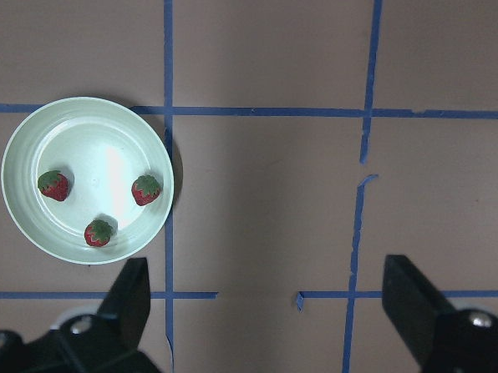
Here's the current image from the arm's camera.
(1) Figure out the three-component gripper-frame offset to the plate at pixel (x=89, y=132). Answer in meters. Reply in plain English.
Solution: That's 0.192 m to the left, 0.021 m up and 0.308 m forward.
